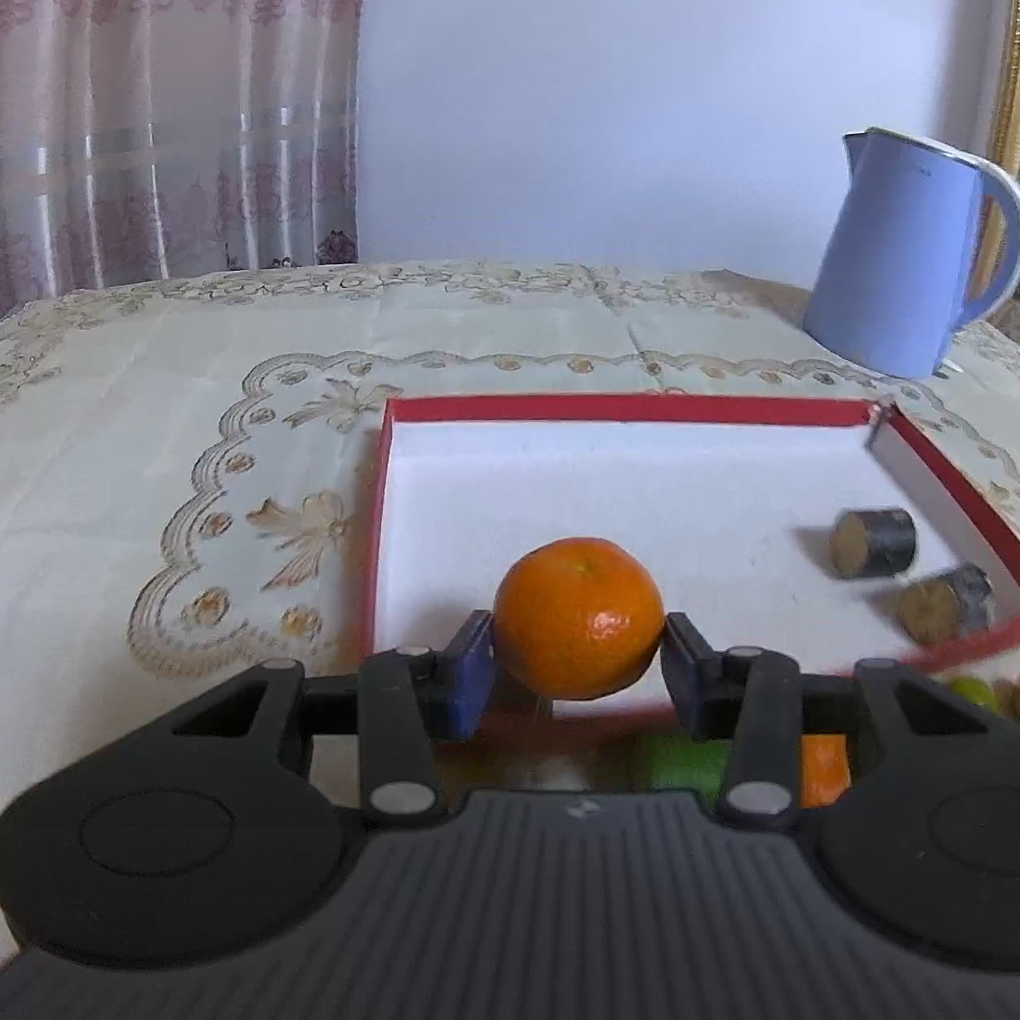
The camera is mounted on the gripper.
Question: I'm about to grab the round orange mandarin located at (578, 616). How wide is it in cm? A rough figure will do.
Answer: ~4 cm

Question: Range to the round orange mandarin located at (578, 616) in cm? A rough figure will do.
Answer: ~13 cm

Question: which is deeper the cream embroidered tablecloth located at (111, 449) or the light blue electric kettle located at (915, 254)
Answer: the light blue electric kettle

